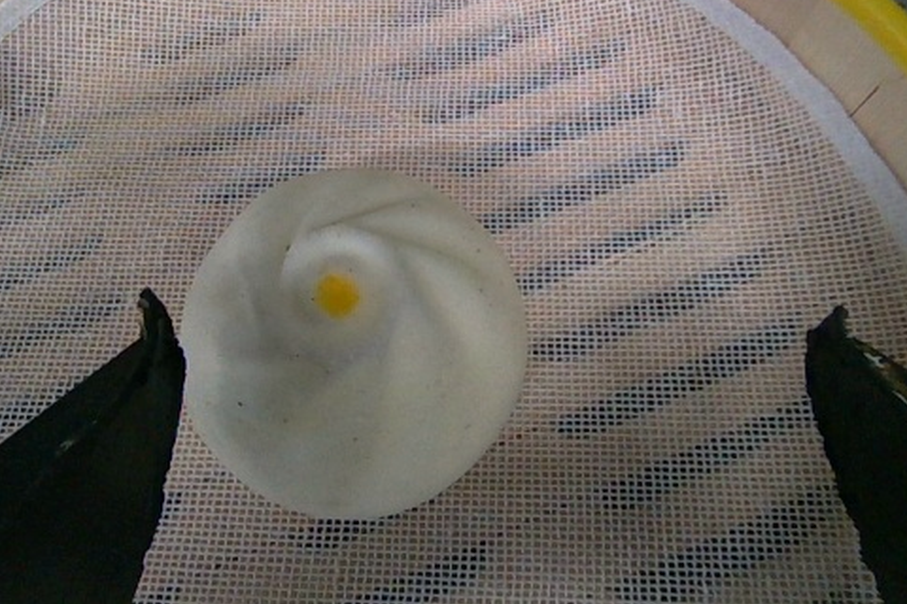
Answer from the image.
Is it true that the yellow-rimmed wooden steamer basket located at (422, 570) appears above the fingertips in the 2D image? No.
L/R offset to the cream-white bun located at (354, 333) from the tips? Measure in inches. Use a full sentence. The lateral offset of the cream-white bun located at (354, 333) from the gripper fingertips is 0.7 in to the left.
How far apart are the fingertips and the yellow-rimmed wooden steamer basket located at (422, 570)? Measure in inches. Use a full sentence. The yellow-rimmed wooden steamer basket located at (422, 570) sits 1.8 in from the gripper's fingertips.
